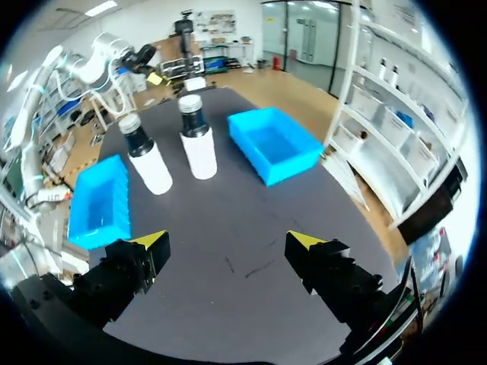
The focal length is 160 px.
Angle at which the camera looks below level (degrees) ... 54
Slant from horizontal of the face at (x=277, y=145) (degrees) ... 2
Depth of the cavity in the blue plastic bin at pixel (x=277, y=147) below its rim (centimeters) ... 6.9
